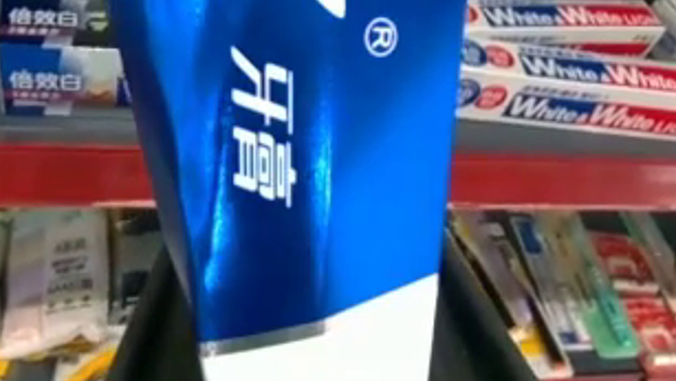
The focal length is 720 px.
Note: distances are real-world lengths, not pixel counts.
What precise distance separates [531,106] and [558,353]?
513 mm

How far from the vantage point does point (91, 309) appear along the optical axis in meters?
0.706

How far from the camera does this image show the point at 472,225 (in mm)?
1004

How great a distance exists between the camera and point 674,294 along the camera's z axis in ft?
3.483

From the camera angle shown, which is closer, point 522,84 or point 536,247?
point 522,84

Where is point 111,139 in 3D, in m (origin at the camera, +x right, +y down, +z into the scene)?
(-0.138, -0.030, 0.420)

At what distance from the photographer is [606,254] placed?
1069mm

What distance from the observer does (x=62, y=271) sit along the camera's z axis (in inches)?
28.84

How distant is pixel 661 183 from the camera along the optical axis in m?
0.570

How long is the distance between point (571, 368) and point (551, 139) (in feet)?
1.639

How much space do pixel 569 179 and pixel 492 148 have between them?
70 millimetres

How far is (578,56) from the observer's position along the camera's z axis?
21.02 inches

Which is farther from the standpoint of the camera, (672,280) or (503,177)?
(672,280)

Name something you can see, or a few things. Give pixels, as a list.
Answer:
- held box [296, 98]

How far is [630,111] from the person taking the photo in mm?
545

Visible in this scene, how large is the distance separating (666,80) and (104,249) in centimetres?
54.4

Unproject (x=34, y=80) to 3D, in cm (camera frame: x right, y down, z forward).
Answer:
(-17.4, -6.2, 39.5)
